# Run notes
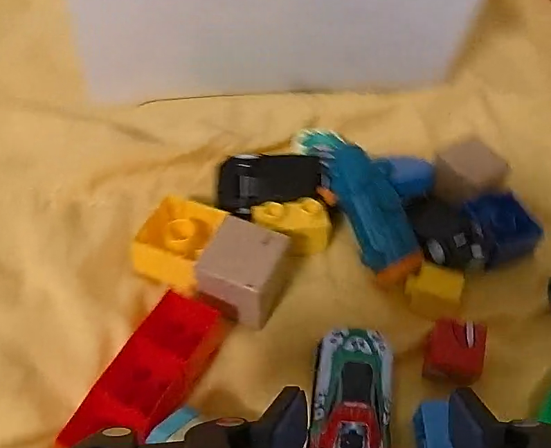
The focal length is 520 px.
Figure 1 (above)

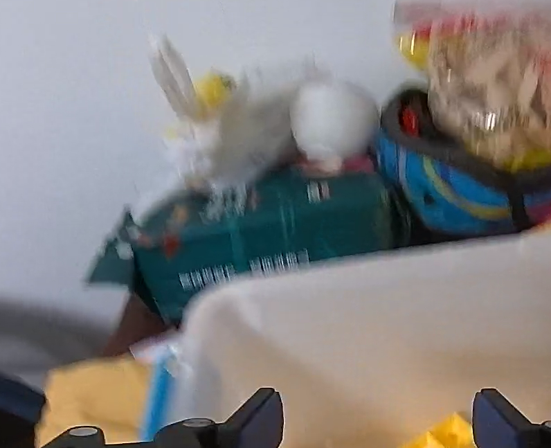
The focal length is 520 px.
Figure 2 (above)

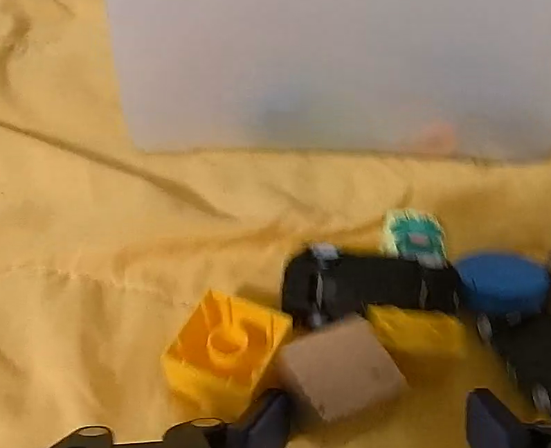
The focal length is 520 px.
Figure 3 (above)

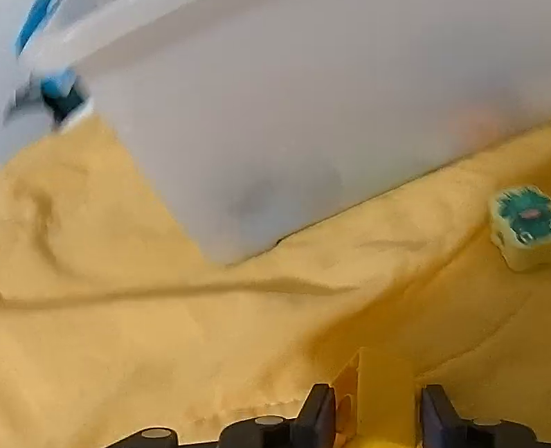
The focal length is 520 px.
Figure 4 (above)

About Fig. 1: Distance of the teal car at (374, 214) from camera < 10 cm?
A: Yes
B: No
B
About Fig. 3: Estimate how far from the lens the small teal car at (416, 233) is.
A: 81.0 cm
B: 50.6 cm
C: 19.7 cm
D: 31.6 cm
C
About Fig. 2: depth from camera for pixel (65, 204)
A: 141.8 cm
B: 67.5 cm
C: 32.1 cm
B
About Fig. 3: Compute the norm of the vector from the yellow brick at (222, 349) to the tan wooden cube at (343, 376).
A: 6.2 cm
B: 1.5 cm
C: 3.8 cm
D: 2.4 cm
C
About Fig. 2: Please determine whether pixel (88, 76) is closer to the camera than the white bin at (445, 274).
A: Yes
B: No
B
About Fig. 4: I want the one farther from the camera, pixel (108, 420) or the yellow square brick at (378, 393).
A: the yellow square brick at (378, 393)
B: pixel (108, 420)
B
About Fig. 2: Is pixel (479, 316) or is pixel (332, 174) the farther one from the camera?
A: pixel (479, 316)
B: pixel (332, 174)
B
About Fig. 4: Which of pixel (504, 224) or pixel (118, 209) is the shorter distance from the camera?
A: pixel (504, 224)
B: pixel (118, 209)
A
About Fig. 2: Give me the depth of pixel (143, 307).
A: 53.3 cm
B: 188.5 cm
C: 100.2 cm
A
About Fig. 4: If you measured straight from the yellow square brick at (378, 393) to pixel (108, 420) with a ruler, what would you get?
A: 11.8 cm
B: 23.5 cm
A
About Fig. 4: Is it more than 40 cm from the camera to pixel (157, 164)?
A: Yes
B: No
B
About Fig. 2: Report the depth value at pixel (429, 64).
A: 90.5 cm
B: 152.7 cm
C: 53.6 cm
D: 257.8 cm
C
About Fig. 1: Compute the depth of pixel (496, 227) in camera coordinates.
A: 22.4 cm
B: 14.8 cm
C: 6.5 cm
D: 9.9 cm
A
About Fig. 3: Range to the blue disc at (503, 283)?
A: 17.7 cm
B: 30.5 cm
A
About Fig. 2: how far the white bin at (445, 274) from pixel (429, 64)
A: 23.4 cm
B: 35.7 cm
B
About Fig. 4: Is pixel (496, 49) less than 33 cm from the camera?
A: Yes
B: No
A
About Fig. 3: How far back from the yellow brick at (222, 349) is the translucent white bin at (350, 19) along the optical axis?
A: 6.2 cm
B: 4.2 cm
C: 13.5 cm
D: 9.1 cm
B
